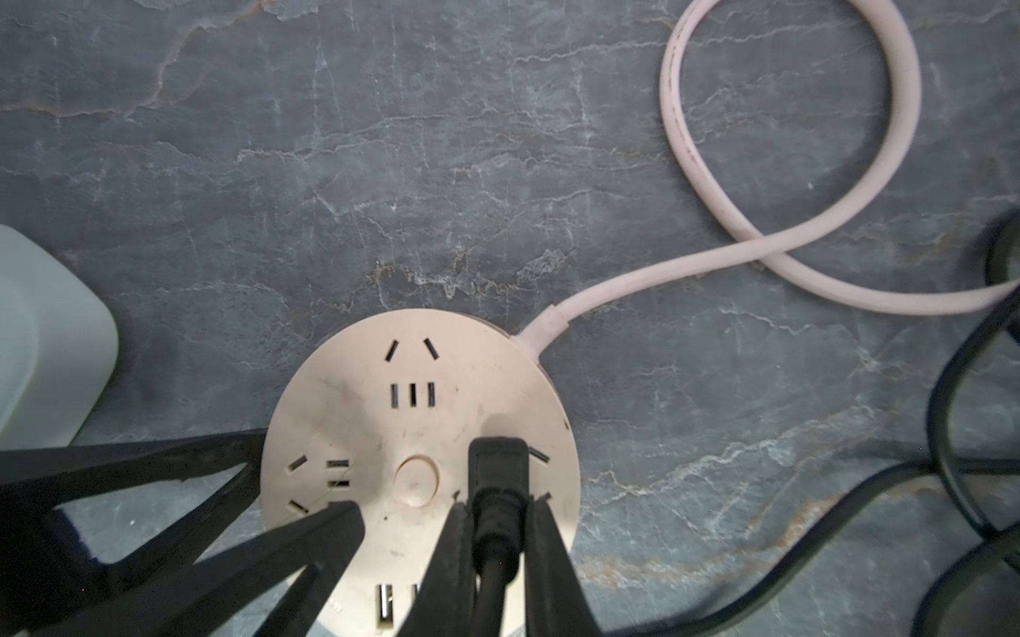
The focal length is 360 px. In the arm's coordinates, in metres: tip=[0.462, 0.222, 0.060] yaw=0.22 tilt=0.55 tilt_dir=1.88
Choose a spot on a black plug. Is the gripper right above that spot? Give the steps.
Black plug: at (497, 468)
Spot straight below the gripper: (501, 520)
Offset right in the image ≈ -0.002 m
Offset up in the image ≈ 0.011 m
Image right, in the arm's axes = (cos(yaw), sin(yaw)) = (cos(0.22), sin(0.22)) = (0.976, 0.218)
Image up, in the arm's axes = (-sin(yaw), cos(yaw)) = (-0.218, 0.976)
Move = offset right * image right + offset up * image up = -0.002 * (0.976, 0.218) + 0.011 * (-0.218, 0.976) = (-0.004, 0.010) m
Target = tip + move = (0.462, 0.222) + (-0.004, 0.010) = (0.458, 0.232) m
Length of the move = sqrt((-0.004)^2 + 0.010^2) = 0.011 m
Lined up (within 0.02 m)? 0.011 < 0.02, so yes
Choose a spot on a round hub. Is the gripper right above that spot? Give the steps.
Round hub: at (354, 420)
Spot straight below the gripper: (501, 520)
Offset right in the image ≈ -0.051 m
Offset up in the image ≈ 0.021 m
Image right, in the arm's axes = (cos(yaw), sin(yaw)) = (cos(0.22), sin(0.22)) = (0.976, 0.218)
Image up, in the arm's axes = (-sin(yaw), cos(yaw)) = (-0.218, 0.976)
Move = offset right * image right + offset up * image up = -0.051 * (0.976, 0.218) + 0.021 * (-0.218, 0.976) = (-0.054, 0.009) m
Target = tip + move = (0.462, 0.222) + (-0.054, 0.009) = (0.408, 0.231) m
Length of the move = sqrt((-0.054)^2 + 0.009^2) = 0.055 m
Lined up (within 0.02 m)? 0.055 >= 0.02, so no
